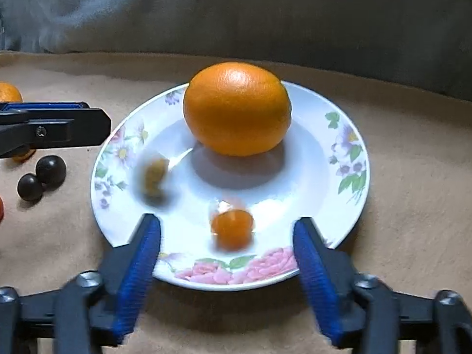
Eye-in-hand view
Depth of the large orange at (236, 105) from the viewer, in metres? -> 0.18 m.
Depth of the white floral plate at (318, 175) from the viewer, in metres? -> 0.19 m.
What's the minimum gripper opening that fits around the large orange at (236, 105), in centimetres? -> 7 cm.
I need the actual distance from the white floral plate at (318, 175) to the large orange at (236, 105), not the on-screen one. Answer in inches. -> 3 in.
